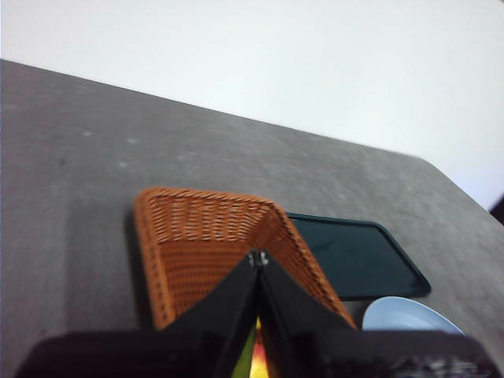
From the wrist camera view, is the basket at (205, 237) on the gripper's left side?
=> Yes.
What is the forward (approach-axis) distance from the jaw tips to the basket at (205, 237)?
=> 28.8 centimeters.
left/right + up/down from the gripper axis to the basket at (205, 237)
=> 6.6 centimeters to the left and 14.4 centimeters down.
